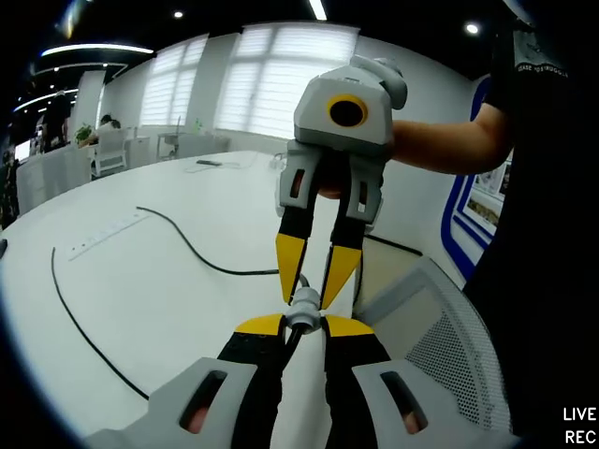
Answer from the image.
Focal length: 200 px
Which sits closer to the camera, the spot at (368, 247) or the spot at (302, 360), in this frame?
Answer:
the spot at (302, 360)
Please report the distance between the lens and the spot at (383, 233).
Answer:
2.49 meters
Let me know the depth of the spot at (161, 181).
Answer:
0.71 meters
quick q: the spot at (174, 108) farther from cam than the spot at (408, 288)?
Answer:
yes
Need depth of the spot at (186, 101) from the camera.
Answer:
2.51 meters
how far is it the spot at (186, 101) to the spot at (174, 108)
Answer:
0.35 meters
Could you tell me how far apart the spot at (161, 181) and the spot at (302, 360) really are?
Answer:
0.89 meters
